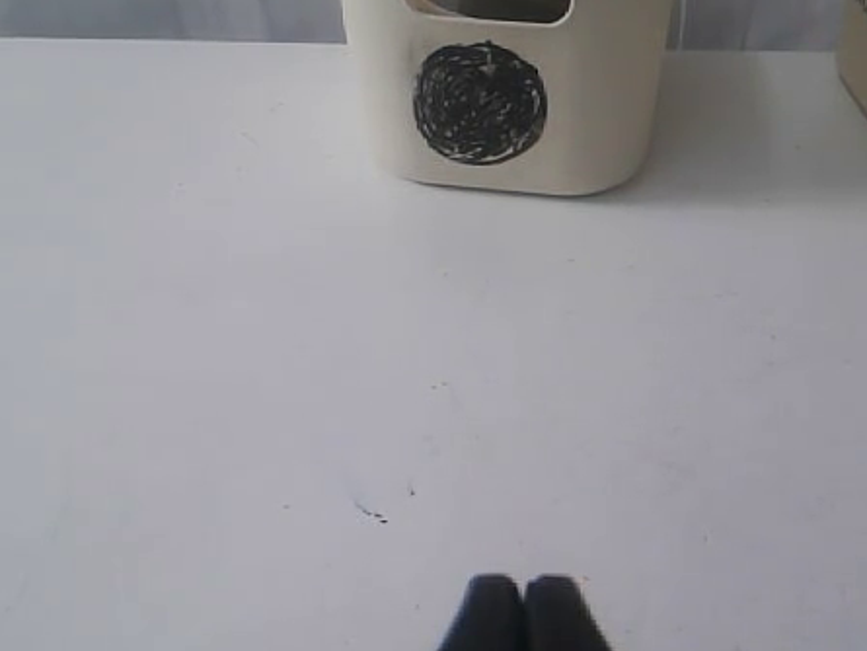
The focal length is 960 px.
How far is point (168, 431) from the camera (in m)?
0.360
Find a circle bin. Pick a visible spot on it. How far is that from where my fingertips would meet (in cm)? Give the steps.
Where the fingertips would meet: pixel (522, 645), depth ~ 12.0 cm
Circle bin: pixel (497, 90), depth ~ 45.8 cm
Forward = object depth - fingertip depth = 45.8 - 12.0 = 33.8 cm
Right of the fingertips ~ -0.7 cm
Down from the fingertips ~ -17.4 cm
Distance = sqrt(forward**2 + right**2 + down**2) = sqrt(33.8**2 + (-0.7)**2 + (-17.4)**2) = 38.0 cm
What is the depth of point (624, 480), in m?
0.343
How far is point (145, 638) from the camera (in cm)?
28.6
